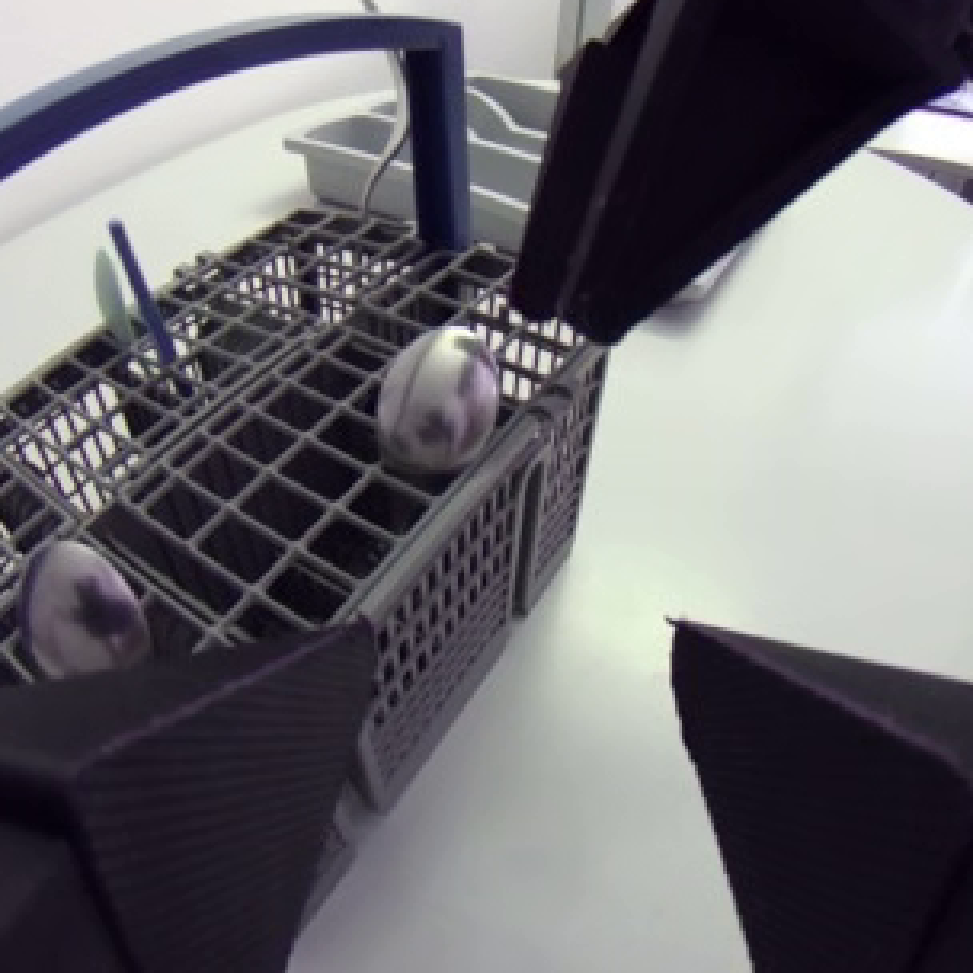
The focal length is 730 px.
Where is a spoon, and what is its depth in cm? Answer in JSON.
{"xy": [433, 401], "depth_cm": 17.0}
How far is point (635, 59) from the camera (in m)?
0.177
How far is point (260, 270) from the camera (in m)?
0.240
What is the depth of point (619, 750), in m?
0.245
